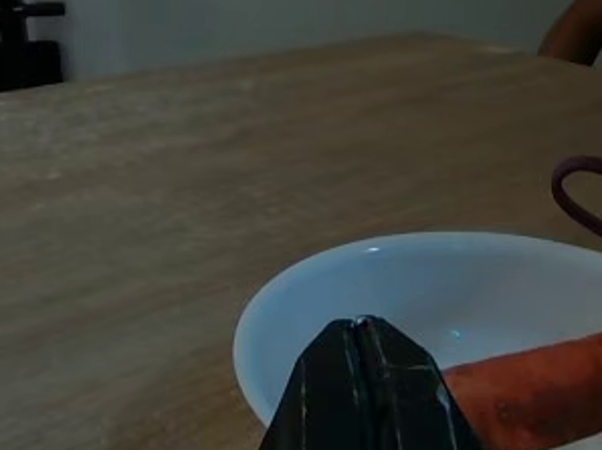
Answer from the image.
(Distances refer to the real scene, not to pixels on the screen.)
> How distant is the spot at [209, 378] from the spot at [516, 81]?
54.0cm
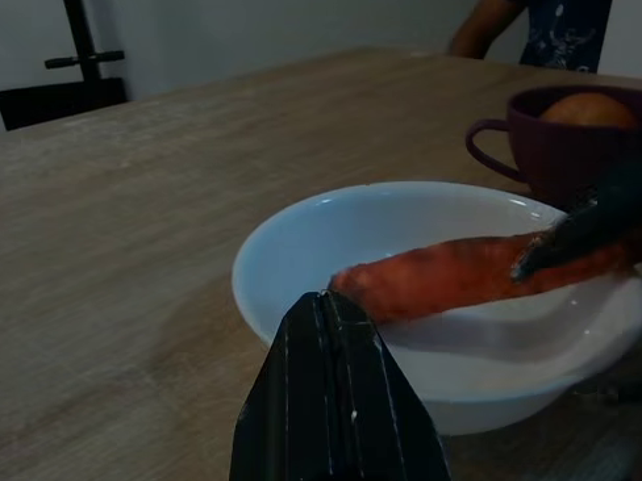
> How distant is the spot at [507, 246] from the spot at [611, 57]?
67.9cm
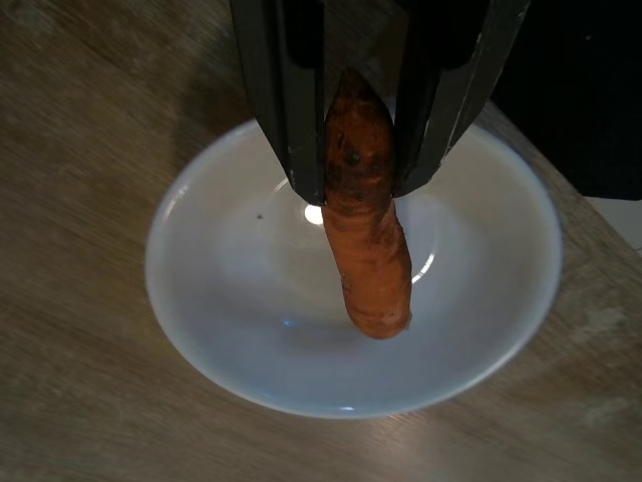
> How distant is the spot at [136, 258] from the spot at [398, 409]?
15.1cm
